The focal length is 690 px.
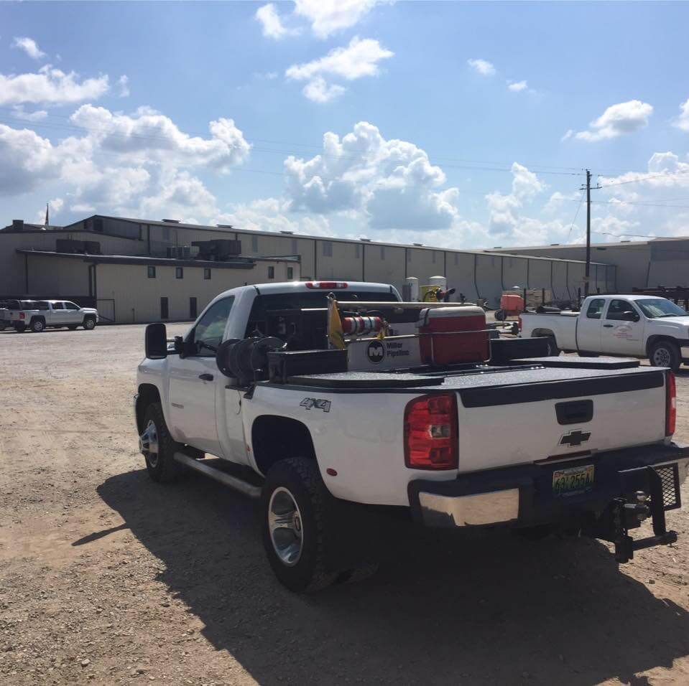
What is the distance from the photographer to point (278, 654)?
364cm

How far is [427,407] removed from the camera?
3520mm

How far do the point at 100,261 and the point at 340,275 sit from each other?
2431cm

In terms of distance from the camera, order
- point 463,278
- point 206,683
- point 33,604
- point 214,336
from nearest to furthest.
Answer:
point 206,683 → point 33,604 → point 214,336 → point 463,278

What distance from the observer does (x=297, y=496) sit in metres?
4.13

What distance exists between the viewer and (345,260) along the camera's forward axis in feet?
219

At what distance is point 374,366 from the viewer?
16.5 ft

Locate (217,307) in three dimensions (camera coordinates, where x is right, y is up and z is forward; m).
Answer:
(-1.14, 0.32, 6.13)

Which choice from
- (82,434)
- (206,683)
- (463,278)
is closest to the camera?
(206,683)

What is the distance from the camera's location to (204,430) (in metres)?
5.73

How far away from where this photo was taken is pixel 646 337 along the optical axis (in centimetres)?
1554

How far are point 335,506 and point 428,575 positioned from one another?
1041 mm

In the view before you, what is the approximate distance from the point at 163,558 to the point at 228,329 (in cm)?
183

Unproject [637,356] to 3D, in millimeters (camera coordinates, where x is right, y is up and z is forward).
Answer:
(7003, -335, 16375)

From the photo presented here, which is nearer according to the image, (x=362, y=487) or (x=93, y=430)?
(x=362, y=487)

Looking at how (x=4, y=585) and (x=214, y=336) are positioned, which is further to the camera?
(x=214, y=336)

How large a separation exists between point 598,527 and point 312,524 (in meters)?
1.68

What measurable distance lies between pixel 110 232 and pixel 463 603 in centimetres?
5893

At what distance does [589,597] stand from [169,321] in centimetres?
4723

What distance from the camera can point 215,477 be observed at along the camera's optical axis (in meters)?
5.48

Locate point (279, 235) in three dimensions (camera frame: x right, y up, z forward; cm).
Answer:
(-608, 1011, 6450)

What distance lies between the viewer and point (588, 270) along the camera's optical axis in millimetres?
48531
